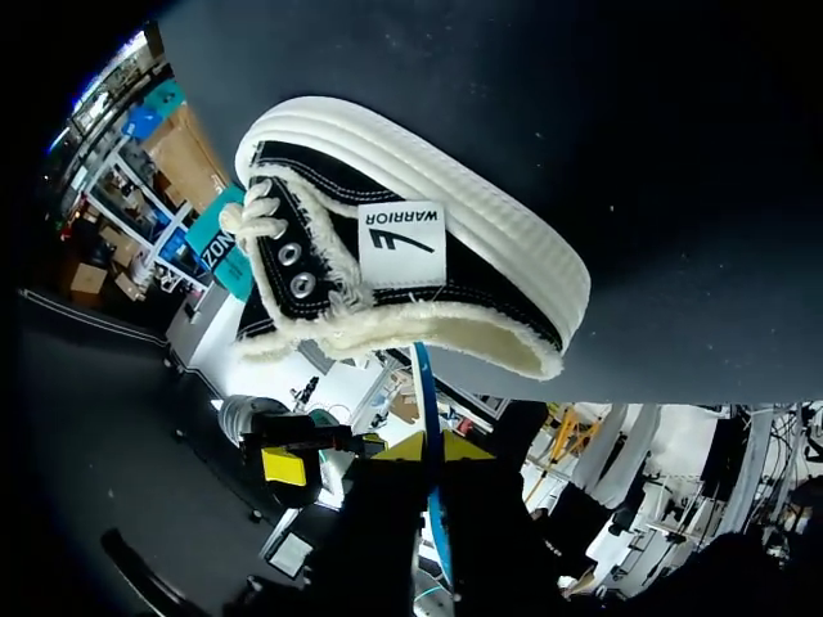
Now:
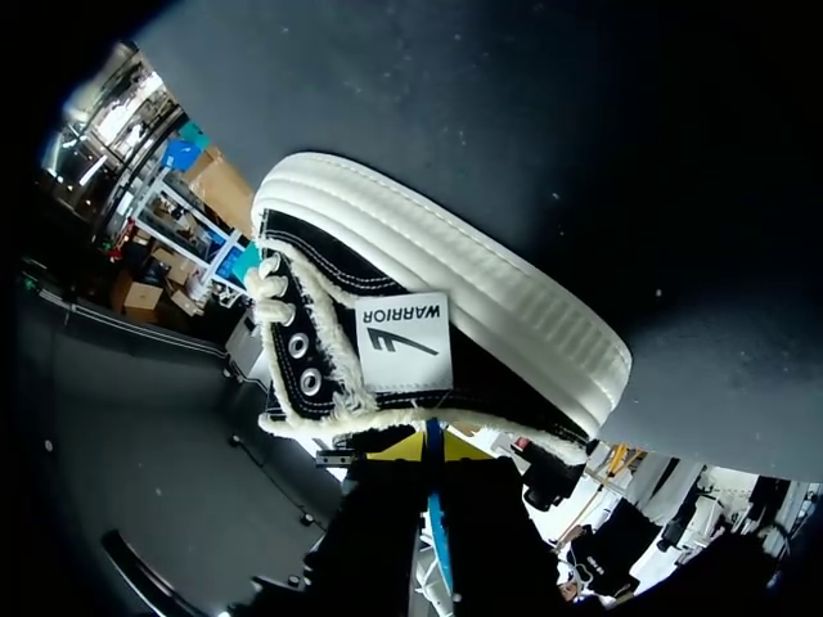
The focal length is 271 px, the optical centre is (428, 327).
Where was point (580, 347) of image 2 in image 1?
[551, 257]
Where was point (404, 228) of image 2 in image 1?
[405, 155]
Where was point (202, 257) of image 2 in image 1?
[147, 238]
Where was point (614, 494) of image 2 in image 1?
[558, 480]
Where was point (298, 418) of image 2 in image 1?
[289, 320]
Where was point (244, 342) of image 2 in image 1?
[185, 329]
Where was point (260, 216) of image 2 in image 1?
[254, 148]
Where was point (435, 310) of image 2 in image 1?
[433, 215]
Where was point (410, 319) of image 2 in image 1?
[411, 221]
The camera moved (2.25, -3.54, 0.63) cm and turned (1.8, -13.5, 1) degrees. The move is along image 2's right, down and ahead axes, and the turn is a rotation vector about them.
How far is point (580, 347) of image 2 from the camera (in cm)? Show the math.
In image 1: (551, 257)
Lens distortion: too large to triangulate
Depth ≈ 8.6 cm
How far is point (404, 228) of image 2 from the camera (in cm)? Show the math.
In image 1: (405, 155)
Lens distortion: too large to triangulate
Depth ≈ 9.9 cm
